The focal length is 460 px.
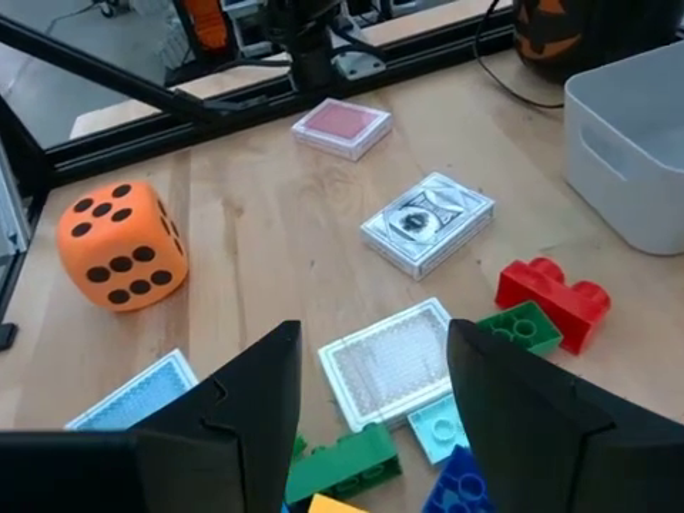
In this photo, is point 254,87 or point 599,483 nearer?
point 599,483

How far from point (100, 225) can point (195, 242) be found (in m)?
0.101

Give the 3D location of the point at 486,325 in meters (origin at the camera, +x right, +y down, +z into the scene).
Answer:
(0.092, 0.044, 0.297)

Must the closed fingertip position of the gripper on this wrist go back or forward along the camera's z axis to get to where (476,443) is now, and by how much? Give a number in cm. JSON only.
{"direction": "back", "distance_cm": 2.0}

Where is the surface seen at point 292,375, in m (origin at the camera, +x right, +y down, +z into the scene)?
(-0.010, 0.023, 0.088)

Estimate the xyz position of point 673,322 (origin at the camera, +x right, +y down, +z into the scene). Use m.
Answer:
(0.211, 0.042, 0.296)

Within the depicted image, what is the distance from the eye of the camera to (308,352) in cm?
33.2

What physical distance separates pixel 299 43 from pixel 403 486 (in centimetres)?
46.2

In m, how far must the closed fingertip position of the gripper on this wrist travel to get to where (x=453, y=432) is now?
0.182

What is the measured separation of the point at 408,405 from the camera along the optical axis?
273 mm

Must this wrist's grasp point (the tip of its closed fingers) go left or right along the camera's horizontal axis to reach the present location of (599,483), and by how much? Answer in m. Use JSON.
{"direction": "right", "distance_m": 0.023}

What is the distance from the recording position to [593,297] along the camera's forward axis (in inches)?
11.42

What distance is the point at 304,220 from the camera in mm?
429

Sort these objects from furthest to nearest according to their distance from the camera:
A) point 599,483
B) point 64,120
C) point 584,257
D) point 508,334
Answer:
point 64,120 → point 584,257 → point 508,334 → point 599,483

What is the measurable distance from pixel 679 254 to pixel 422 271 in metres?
0.180

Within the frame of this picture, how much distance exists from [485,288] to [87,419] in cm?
29.5

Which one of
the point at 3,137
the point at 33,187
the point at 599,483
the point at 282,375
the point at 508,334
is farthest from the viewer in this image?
the point at 33,187

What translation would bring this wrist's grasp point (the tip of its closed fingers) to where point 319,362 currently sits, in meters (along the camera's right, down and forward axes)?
(-0.024, 0.056, 0.215)

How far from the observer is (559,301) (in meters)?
0.286

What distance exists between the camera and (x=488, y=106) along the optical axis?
19.58 inches

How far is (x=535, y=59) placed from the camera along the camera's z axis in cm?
48.2

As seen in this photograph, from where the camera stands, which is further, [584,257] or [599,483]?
[584,257]

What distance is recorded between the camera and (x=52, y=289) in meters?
0.432

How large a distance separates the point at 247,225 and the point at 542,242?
10.24 inches

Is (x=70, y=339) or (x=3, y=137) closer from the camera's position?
(x=70, y=339)

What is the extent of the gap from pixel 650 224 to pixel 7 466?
0.376 metres

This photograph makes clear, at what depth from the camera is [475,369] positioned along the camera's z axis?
0.089 m
